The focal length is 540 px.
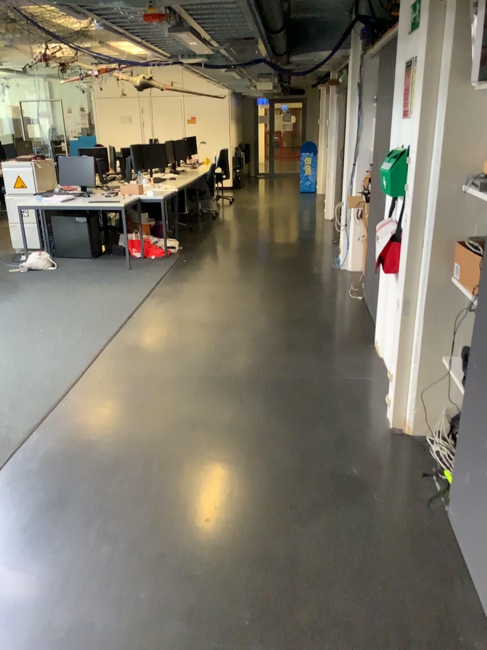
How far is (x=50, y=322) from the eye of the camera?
4430 mm

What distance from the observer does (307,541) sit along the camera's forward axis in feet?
6.90

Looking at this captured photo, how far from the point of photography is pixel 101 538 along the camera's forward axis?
213 centimetres

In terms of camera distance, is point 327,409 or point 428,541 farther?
point 327,409

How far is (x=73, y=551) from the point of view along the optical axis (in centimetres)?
206

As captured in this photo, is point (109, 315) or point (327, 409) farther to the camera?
point (109, 315)

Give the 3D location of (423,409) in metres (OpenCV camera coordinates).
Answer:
(0.92, 0.46, 2.73)

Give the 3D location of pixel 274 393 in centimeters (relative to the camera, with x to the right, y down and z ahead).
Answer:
(19, 46, 325)

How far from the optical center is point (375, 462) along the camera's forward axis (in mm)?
2584

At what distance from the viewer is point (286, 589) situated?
6.18 feet

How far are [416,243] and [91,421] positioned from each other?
6.36ft

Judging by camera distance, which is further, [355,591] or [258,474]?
[258,474]

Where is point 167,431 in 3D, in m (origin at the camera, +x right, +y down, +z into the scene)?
(-0.40, 0.61, 2.87)

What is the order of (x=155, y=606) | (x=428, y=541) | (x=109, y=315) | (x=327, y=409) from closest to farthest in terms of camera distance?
(x=155, y=606)
(x=428, y=541)
(x=327, y=409)
(x=109, y=315)

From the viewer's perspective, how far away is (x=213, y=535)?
2.13 metres

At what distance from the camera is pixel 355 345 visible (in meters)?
3.92

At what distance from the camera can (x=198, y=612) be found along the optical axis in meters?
1.80

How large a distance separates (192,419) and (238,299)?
2.08 meters

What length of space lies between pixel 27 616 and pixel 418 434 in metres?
1.93

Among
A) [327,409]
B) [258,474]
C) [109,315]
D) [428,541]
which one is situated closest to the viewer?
[428,541]

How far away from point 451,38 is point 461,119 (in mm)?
312

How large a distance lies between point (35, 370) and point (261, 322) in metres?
1.75

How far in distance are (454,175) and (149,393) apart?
2.07 m
